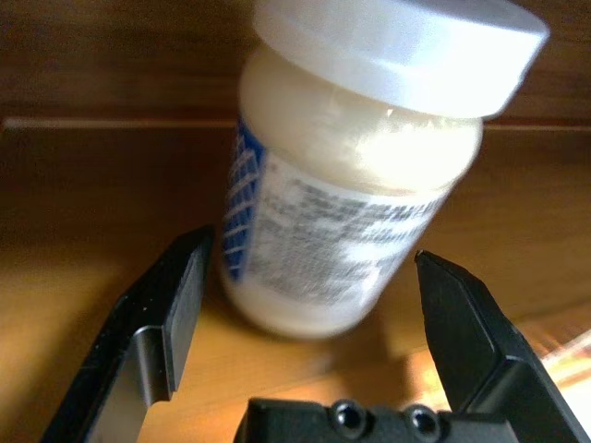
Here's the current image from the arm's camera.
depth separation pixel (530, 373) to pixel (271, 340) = 4.4 cm.
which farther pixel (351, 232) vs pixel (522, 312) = Pixel (522, 312).
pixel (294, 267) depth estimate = 8.8 cm.
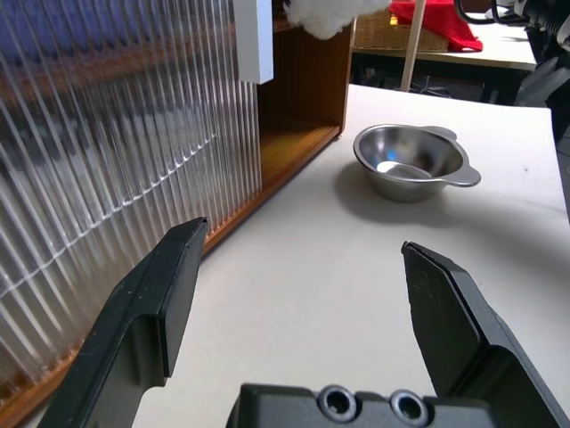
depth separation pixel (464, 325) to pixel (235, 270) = 22.1 cm.
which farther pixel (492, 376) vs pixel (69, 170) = Pixel (69, 170).
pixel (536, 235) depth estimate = 32.7 cm.
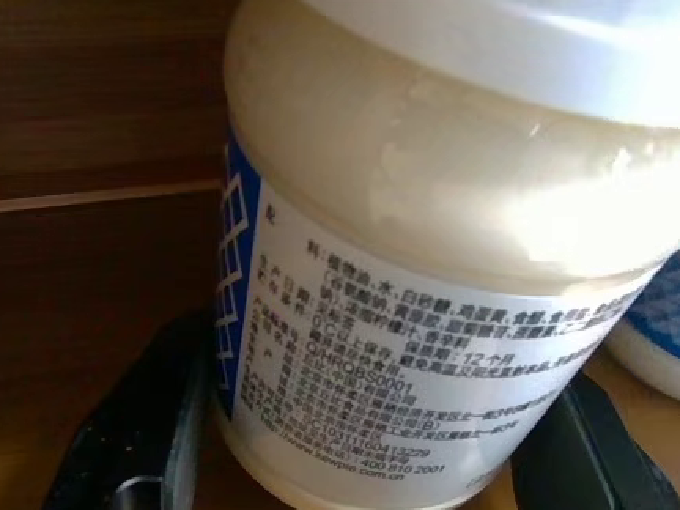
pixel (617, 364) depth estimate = 14.0 cm.
